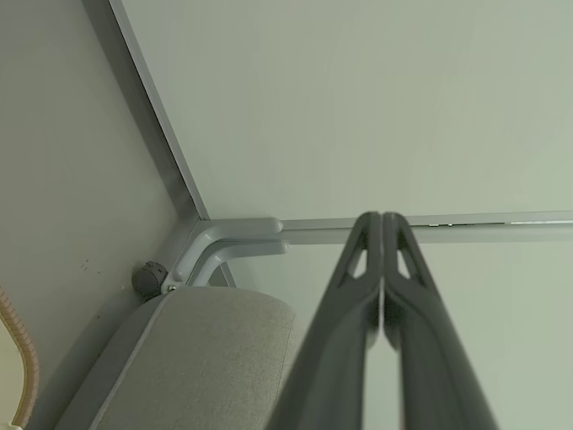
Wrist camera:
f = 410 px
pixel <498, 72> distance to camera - 0.61 metres
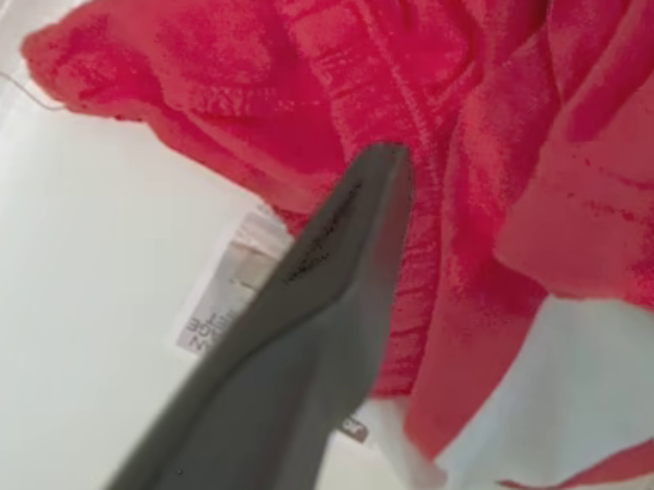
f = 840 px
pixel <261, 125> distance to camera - 0.16 metres
